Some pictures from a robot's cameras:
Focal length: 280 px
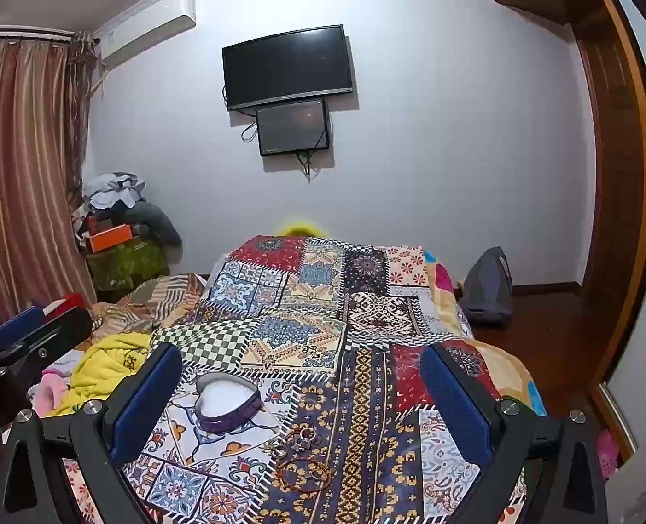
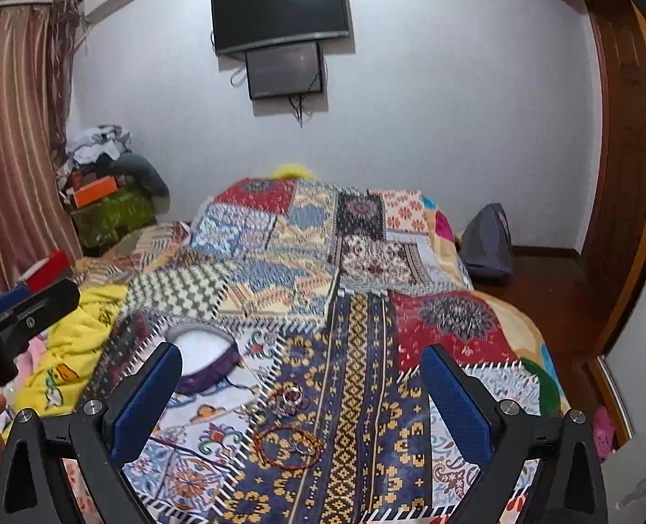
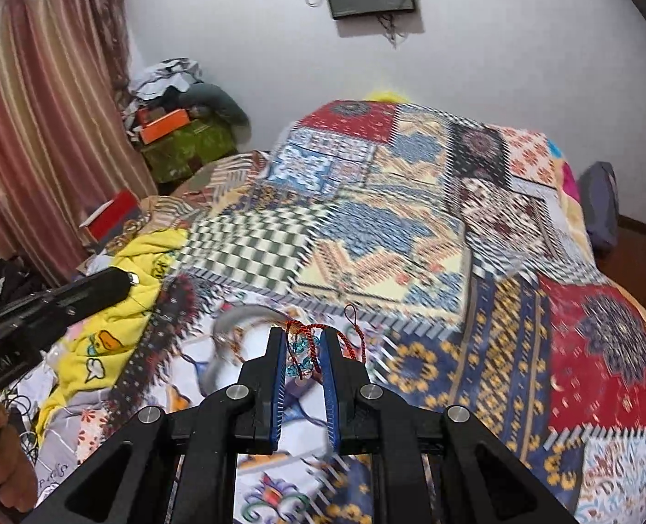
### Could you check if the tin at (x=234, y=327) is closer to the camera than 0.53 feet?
no

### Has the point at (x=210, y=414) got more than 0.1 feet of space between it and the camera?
yes

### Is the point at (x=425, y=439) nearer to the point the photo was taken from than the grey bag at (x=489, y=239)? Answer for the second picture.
yes

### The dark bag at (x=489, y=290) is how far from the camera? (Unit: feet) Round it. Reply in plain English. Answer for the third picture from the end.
Estimated at 5 feet.

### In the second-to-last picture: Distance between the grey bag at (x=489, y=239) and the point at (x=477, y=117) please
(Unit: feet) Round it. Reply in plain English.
~2 feet

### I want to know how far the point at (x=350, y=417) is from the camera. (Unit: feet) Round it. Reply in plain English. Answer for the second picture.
Its depth is about 1 foot.

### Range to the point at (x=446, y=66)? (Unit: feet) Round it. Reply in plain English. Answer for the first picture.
Somewhere near 4 feet.

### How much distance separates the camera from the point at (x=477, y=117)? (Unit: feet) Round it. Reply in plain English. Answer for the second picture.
4 feet, roughly.

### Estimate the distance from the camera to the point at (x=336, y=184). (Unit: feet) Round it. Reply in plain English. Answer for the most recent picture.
Depth: 2 feet.

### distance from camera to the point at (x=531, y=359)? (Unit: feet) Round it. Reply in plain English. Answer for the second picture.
It's about 1 foot away.

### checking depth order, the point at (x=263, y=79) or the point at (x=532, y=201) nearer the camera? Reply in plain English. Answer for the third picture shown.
The point at (x=532, y=201) is closer to the camera.

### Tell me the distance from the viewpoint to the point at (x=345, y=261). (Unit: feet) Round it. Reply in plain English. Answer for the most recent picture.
1 foot, roughly.

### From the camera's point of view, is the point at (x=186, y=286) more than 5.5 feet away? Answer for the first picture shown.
no

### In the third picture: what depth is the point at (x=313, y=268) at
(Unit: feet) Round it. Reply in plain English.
I'd say 1 foot.

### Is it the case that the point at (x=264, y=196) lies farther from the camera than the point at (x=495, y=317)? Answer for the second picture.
yes

